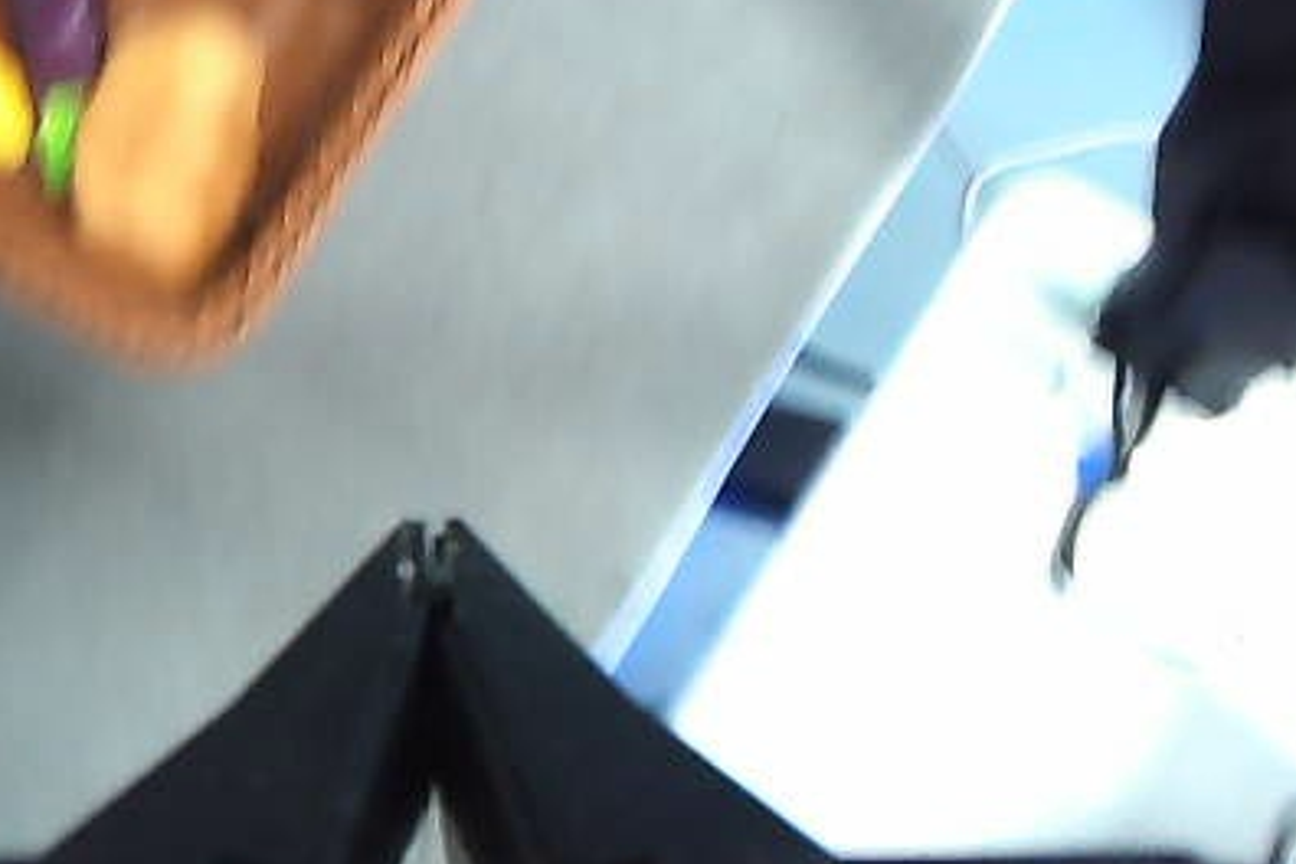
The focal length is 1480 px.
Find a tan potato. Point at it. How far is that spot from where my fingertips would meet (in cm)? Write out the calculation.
Where the fingertips would meet: at (429, 570), depth ≈ 13.3 cm
Tan potato: at (168, 135), depth ≈ 51.5 cm
Forward = object depth − fingertip depth = 51.5 − 13.3 = 38.2 cm
Right of the fingertips ≈ -9.1 cm
Down from the fingertips ≈ -7.4 cm
Total distance = √(forward² + right² + down²) = √(38.2² + (-9.1)² + (-7.4)²) = 40.0 cm
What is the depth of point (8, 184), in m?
0.530
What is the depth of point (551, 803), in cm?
8.3
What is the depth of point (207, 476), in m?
0.517
